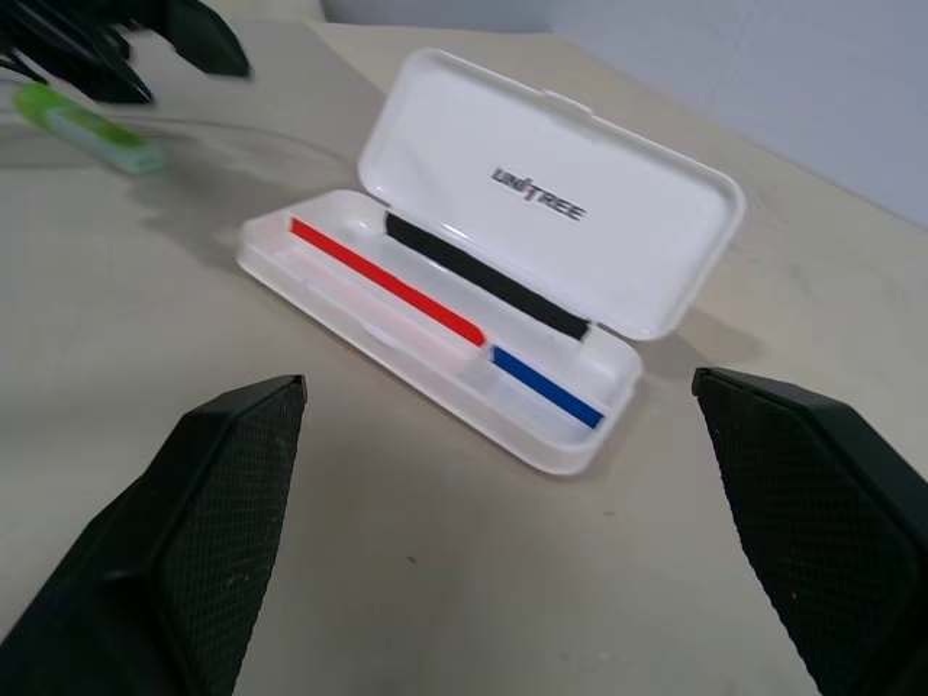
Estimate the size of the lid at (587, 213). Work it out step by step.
True span ≈ 19.1 cm
Edges: (382, 113), (707, 272)
Span in the image = sqrt((707 - 382)^2 + (272 - 113)^2) = 362 px
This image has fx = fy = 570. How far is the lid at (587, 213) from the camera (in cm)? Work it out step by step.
Distance from the camera = focal length * true span / span in the image = 570 * 19.1 / 362 = 30.1 cm
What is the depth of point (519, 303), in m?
0.294
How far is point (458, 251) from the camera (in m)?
0.302
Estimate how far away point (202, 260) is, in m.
0.290
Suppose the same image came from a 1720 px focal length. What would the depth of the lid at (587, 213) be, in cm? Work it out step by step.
Distance from the camera = focal length * true span / span in the image = 1720 * 19.1 / 362 = 90.8 cm
